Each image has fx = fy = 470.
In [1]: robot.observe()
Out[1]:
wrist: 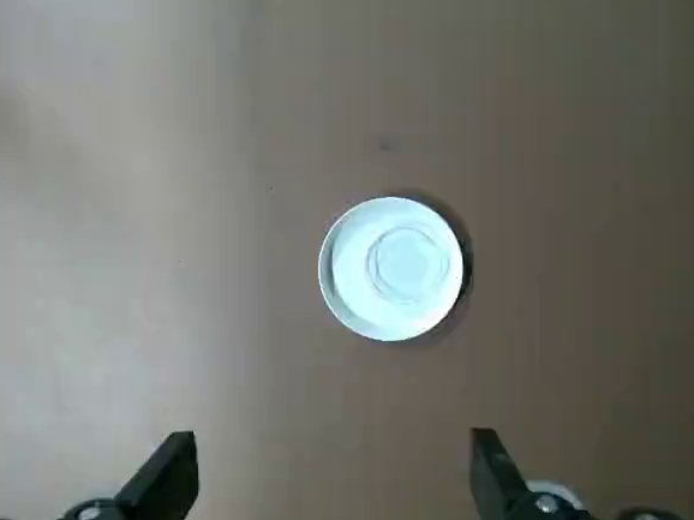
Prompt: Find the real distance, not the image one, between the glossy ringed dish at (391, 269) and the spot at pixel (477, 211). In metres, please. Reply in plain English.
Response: 0.133 m

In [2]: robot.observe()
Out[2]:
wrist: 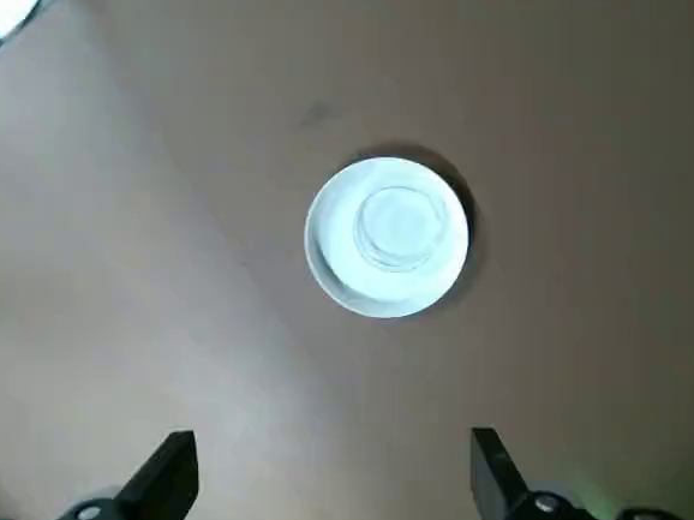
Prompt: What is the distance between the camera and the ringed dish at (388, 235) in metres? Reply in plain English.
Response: Somewhere near 0.539 m.

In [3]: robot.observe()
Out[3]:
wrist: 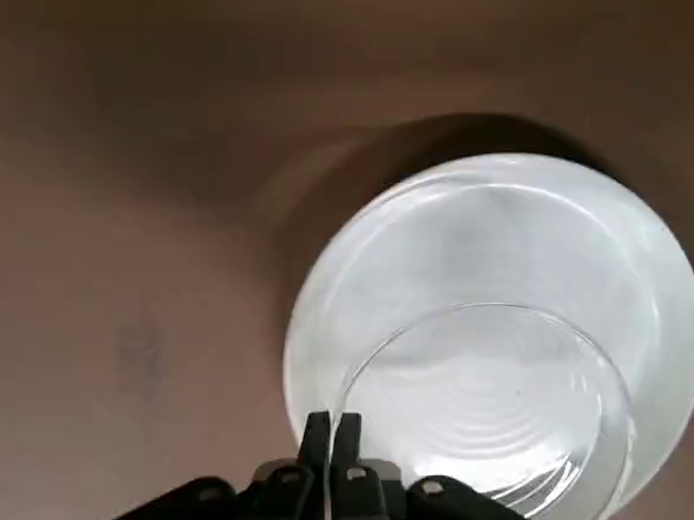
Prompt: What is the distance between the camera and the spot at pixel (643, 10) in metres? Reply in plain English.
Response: I'd estimate 0.193 m.

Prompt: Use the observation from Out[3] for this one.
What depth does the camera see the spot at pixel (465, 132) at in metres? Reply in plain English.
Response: 0.200 m from the camera.

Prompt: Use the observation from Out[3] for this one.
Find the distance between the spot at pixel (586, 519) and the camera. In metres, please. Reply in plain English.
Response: It's about 0.216 m away.

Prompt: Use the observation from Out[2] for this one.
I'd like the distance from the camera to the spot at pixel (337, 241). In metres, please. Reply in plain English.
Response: Approximately 0.548 m.

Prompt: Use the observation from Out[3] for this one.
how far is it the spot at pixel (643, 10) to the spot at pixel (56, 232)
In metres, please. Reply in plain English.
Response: Around 0.268 m.

